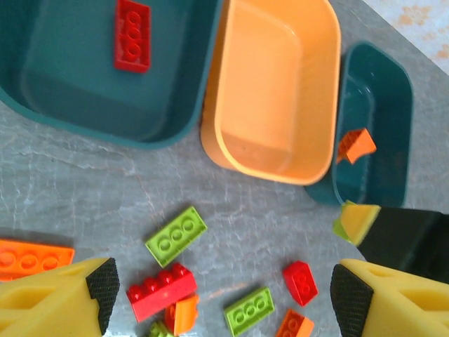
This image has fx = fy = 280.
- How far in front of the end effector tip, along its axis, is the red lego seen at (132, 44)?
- Approximately 22.5 cm.
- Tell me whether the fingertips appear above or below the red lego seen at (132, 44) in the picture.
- In the picture, the fingertips are below the red lego seen at (132, 44).
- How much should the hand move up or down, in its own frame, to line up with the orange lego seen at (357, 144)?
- It's 7.3 cm down in the gripper's frame.
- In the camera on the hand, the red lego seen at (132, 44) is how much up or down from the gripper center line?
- A correction of 6.5 cm up.
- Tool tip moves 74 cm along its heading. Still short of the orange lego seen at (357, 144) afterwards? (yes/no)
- no
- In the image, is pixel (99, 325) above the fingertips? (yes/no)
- No.
